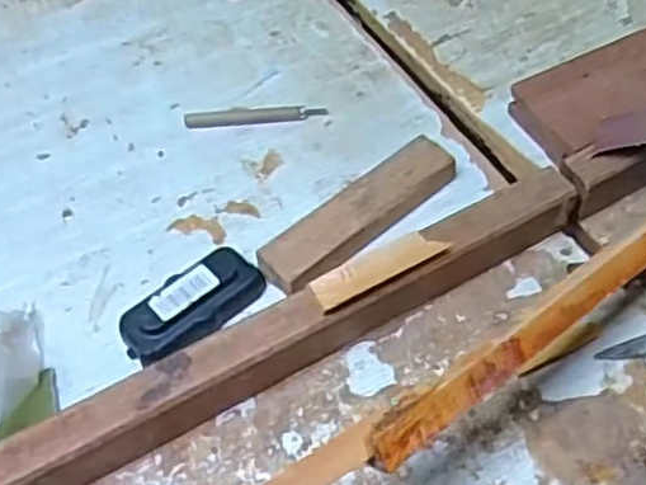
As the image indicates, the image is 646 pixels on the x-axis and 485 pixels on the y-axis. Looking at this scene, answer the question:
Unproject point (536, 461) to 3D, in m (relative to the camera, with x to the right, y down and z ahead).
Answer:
(0.141, 0.144, 0.504)

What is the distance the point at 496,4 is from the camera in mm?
814

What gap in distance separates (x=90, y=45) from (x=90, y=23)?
3.8 centimetres

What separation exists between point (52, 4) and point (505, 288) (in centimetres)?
57.8

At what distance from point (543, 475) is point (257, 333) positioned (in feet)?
0.691

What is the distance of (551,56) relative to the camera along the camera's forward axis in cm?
75.4

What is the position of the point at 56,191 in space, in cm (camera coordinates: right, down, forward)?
(-23.0, -4.4, 67.7)

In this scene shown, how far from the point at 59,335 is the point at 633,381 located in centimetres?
41.9

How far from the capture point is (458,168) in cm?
66.6

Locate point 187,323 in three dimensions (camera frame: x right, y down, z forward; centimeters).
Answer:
(-9.8, 5.8, 56.2)

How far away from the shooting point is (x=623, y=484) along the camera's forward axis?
0.491 m

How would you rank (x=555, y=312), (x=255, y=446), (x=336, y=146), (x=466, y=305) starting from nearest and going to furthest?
1. (x=555, y=312)
2. (x=255, y=446)
3. (x=466, y=305)
4. (x=336, y=146)

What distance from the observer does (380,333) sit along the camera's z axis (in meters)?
0.567

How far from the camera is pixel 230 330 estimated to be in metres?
0.525

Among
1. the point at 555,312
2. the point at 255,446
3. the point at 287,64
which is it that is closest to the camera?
the point at 555,312

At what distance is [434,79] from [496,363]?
1.222 feet

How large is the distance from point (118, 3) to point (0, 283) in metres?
0.365

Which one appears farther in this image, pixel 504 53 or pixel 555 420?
pixel 504 53

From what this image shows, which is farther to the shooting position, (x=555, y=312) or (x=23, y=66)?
(x=23, y=66)

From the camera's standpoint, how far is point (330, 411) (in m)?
0.532

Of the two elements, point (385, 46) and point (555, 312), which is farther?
point (385, 46)

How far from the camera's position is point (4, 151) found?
705mm

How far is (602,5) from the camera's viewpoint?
2.642 ft
